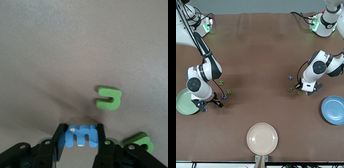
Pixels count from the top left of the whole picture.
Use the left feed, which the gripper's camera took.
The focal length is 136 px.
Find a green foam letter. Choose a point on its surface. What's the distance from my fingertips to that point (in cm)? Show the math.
Where the fingertips would meet: at (80, 136), depth: about 16.4 cm
Green foam letter: at (116, 99), depth: about 14.1 cm
Forward = object depth - fingertip depth = 14.1 - 16.4 = -2.3 cm
Right of the fingertips: about 3.8 cm
Down from the fingertips: about -4.8 cm
Distance = sqrt(forward^2 + right^2 + down^2) = sqrt((-2.3)^2 + 3.8^2 + (-4.8)^2) = 6.5 cm
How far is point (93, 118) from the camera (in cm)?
15.4
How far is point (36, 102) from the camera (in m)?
0.149
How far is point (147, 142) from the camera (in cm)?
15.4
